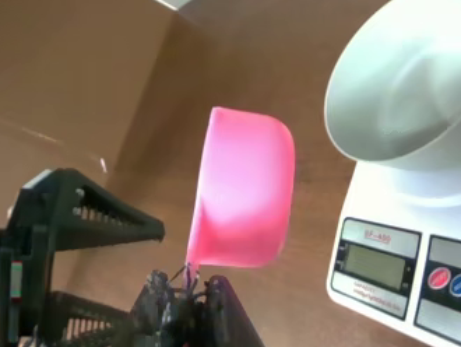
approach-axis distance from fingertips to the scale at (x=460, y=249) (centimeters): 13.8
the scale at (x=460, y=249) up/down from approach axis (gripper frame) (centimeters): 9.9 down
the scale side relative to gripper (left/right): right
